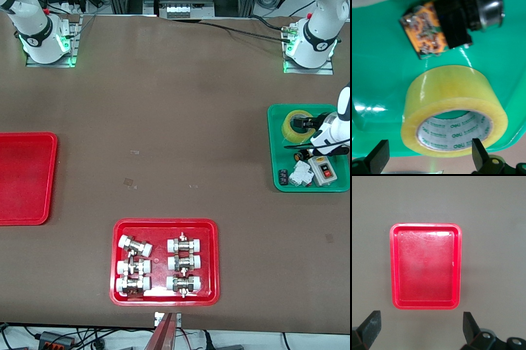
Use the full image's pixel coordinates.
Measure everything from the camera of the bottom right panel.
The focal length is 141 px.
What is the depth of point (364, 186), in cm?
51.5
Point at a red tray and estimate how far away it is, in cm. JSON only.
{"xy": [424, 270], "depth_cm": 56.1}
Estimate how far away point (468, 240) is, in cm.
54.5
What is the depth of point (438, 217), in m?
0.532
